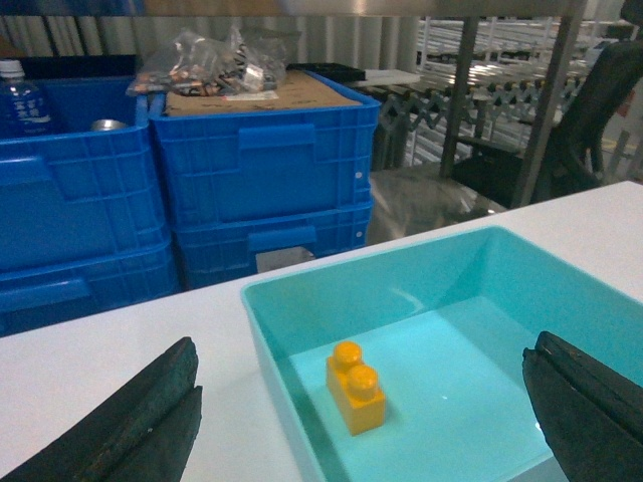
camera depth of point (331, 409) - 37.3 centimeters.
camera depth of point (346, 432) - 35.2 centimeters.
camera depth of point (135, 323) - 48.3 centimeters.
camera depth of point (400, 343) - 44.8 centimeters.
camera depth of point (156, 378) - 8.5 centimeters.
